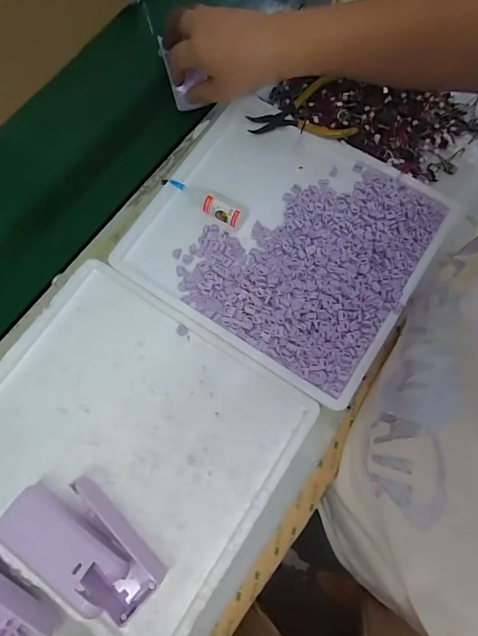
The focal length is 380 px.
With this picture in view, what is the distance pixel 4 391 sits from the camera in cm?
35.6

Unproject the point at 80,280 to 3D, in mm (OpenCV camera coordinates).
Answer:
(-159, -38, 383)

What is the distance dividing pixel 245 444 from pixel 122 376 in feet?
0.432

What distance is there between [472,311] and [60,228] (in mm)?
445

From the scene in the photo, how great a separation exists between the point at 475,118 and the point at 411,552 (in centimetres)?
47.0

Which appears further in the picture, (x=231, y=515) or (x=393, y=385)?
(x=231, y=515)

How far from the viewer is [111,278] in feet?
1.257

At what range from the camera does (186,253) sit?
0.393 metres

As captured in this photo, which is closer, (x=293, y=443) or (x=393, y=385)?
(x=393, y=385)

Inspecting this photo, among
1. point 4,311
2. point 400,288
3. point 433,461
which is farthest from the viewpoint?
point 4,311

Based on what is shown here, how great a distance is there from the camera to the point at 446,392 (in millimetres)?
232

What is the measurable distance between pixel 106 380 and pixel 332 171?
0.321 meters

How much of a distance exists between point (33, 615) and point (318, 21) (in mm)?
539

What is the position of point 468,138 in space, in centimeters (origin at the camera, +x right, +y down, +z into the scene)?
(26.5, -20.7, 44.0)

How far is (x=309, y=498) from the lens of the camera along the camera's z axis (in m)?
0.346

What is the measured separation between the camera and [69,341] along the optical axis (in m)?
0.369

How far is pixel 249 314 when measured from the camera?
369 mm

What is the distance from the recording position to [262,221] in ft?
1.306

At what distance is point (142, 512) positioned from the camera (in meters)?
0.333

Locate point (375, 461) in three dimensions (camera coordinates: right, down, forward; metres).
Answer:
(0.092, 0.097, 0.257)

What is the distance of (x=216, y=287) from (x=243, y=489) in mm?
188

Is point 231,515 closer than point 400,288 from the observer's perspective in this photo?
Yes

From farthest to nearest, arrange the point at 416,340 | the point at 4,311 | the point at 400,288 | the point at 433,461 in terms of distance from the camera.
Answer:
the point at 4,311, the point at 400,288, the point at 416,340, the point at 433,461
